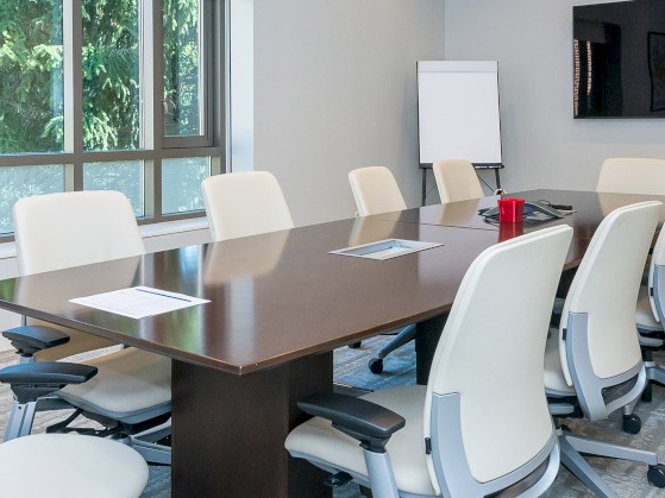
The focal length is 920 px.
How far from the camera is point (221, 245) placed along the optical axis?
347cm

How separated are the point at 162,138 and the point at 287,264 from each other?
330 centimetres

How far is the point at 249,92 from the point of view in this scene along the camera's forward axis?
21.1 feet

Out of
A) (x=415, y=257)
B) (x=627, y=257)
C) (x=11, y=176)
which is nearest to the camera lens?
(x=627, y=257)

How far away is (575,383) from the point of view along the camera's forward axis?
8.67ft

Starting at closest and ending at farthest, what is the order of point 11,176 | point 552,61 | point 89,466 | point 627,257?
point 89,466 → point 627,257 → point 11,176 → point 552,61

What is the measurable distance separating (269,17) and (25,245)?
12.7 feet

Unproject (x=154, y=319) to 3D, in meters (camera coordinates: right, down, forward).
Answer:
(-0.44, 0.17, 2.25)

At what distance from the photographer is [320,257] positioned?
10.5ft

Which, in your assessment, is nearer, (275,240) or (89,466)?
(89,466)

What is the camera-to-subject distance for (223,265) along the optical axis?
3.04 meters

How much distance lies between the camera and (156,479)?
315cm

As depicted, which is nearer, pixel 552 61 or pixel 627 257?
pixel 627 257

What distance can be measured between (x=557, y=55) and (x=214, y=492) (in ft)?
20.6

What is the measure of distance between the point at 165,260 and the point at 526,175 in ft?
18.8

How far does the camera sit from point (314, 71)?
22.8 feet

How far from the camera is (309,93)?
22.8 feet

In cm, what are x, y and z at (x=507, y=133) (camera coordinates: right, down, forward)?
(157, -104, 836)

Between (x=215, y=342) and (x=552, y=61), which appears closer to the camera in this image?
(x=215, y=342)

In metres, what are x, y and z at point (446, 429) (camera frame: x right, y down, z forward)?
(0.24, 0.38, 1.91)

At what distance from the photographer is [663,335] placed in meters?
3.59

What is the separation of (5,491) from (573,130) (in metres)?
6.88

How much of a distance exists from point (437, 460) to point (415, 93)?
6.57 metres
